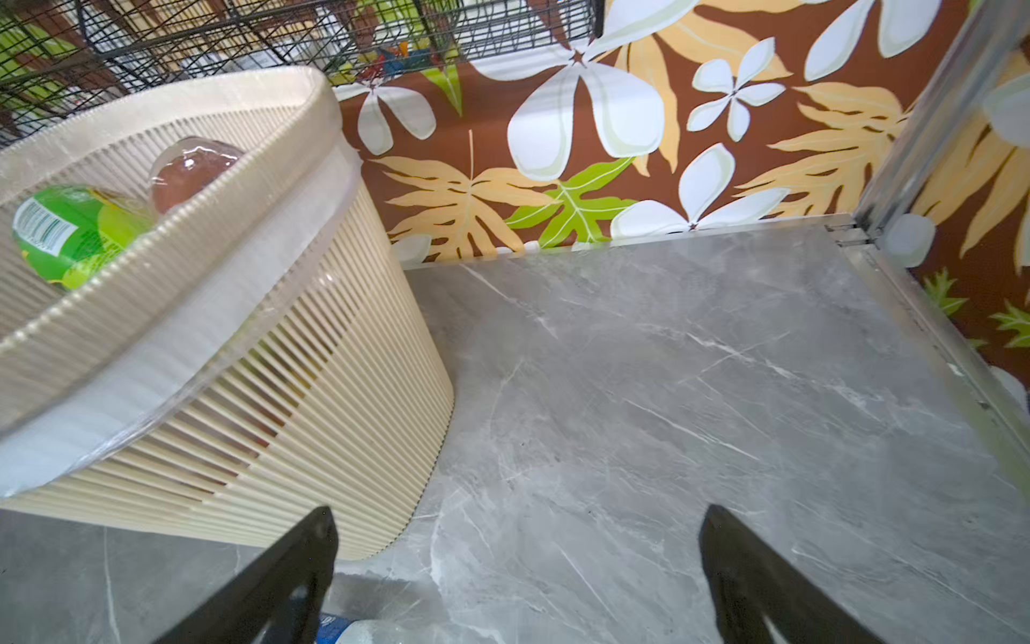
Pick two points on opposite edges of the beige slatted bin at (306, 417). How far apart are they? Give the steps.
True size ≈ 28.4 cm
Opposite edges: (226, 75), (226, 541)
Size in the image = 541 - 75 = 466 px
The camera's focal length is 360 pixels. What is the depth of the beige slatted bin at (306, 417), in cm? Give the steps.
Distance from the camera = focal length * true size / size in the image = 360 * 28.4 / 466 = 21.9 cm
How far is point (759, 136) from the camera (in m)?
0.428
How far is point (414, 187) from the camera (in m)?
0.503
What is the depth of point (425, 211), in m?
0.530
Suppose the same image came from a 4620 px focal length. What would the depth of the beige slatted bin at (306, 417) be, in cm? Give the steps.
Distance from the camera = focal length * true size / size in the image = 4620 * 28.4 / 466 = 281.6 cm
